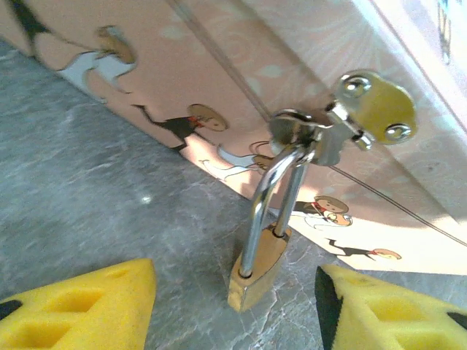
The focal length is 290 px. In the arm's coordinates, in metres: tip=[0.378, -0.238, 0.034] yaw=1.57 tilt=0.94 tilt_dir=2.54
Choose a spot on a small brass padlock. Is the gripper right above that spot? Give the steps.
Small brass padlock: pixel (260, 267)
Spot straight below the gripper: (198, 278)
Error right in the picture ≈ 0.013 m
Error up in the picture ≈ 0.005 m
Picture right, in the arm's axes = (cos(yaw), sin(yaw)) = (cos(1.57), sin(1.57)) = (0.001, 1.000)
Picture up, in the arm's axes = (-sin(yaw), cos(yaw)) = (-1.000, 0.001)
Move = error right · picture right + error up · picture up = 0.013 · (0.001, 1.000) + 0.005 · (-1.000, 0.001) = (-0.005, 0.013) m
Target = tip + move = (0.378, -0.238) + (-0.005, 0.013) = (0.373, -0.225) m
Distance to move = √((-0.005)² + 0.013²) = 0.014 m
Lined up (within 0.02 m)? 0.014 < 0.02, so yes
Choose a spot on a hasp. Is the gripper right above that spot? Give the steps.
Hasp: pixel (306, 127)
Spot straight below the gripper: (198, 278)
Error right in the picture ≈ -0.002 m
Error up in the picture ≈ 0.041 m
Picture right, in the arm's axes = (cos(yaw), sin(yaw)) = (cos(1.57), sin(1.57)) = (0.001, 1.000)
Picture up, in the arm's axes = (-sin(yaw), cos(yaw)) = (-1.000, 0.001)
Move = error right · picture right + error up · picture up = -0.002 · (0.001, 1.000) + 0.041 · (-1.000, 0.001) = (-0.041, -0.002) m
Target = tip + move = (0.378, -0.238) + (-0.041, -0.002) = (0.337, -0.240) m
Distance to move = √((-0.041)² + (-0.002)²) = 0.041 m
Lined up (within 0.02 m)? 0.041 ≥ 0.02, so no
